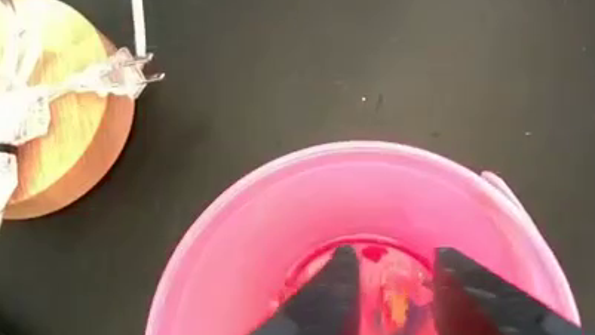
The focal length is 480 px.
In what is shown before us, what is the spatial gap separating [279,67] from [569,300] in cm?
22.1

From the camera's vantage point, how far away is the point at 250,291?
19.7 cm

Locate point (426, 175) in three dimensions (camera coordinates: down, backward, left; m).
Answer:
(0.003, -0.175, -0.048)

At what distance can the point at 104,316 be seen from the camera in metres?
0.292

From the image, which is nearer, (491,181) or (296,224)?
(296,224)

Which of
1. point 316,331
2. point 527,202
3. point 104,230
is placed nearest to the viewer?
point 316,331

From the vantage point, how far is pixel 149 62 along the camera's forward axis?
0.333 meters

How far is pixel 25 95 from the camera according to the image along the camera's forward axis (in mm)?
272

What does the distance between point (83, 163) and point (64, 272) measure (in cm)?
7.0

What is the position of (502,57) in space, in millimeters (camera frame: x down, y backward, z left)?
(-70, -297, -130)

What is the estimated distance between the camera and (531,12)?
30.2 centimetres

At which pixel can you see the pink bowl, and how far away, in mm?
[229,249], 183 mm

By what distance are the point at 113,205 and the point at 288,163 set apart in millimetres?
174

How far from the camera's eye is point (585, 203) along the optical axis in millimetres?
267

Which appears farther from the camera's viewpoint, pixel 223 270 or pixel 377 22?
pixel 377 22

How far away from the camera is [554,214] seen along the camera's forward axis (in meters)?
0.268

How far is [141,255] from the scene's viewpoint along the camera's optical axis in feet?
0.978

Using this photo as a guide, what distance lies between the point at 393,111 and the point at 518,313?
0.239m
